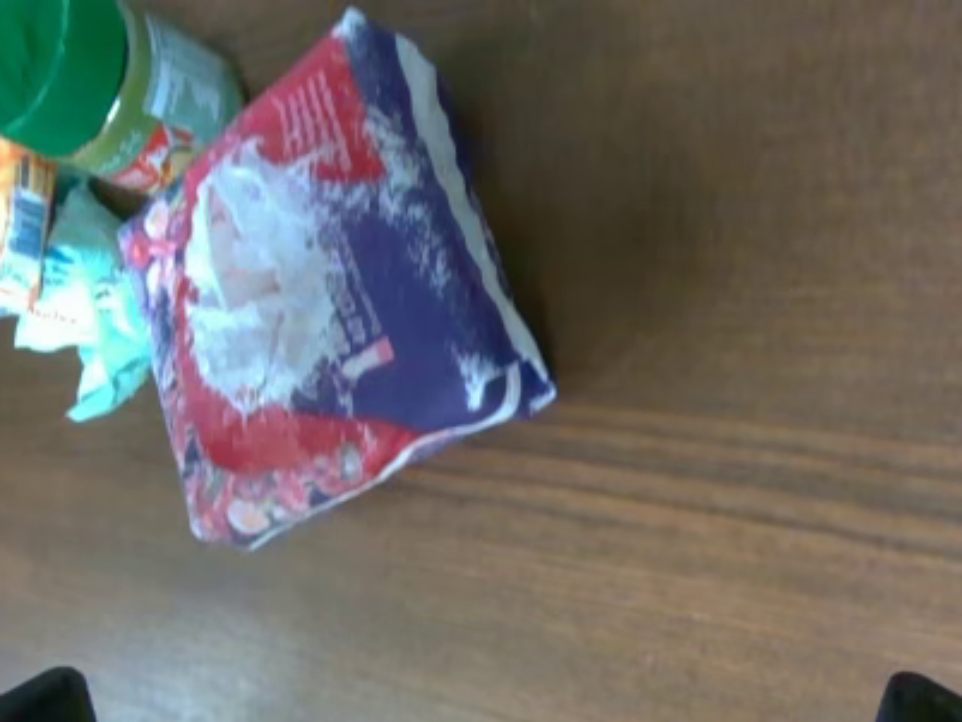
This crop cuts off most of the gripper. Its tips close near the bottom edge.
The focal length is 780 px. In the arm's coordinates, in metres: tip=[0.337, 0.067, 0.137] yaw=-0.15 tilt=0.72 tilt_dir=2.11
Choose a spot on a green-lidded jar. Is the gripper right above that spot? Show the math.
Green-lidded jar: pixel (94, 85)
Going straight down, the gripper lands at: (729, 600)
Gap right in the picture ~ -0.195 m
Gap up in the picture ~ 0.174 m
Picture right, in the arm's axes = (cos(yaw), sin(yaw)) = (cos(-0.15), sin(-0.15)) = (0.989, -0.149)
Picture up, in the arm's axes = (-sin(yaw), cos(yaw)) = (0.149, 0.989)
Move = gap right * picture right + gap up * picture up = -0.195 * (0.989, -0.149) + 0.174 * (0.149, 0.989) = (-0.167, 0.201) m
Target = tip + move = (0.337, 0.067) + (-0.167, 0.201) = (0.170, 0.268) m
Length of the move = sqrt((-0.167)**2 + 0.201**2) = 0.261 m
Lined up (within 0.02 m)? 0.261 >= 0.02, so no
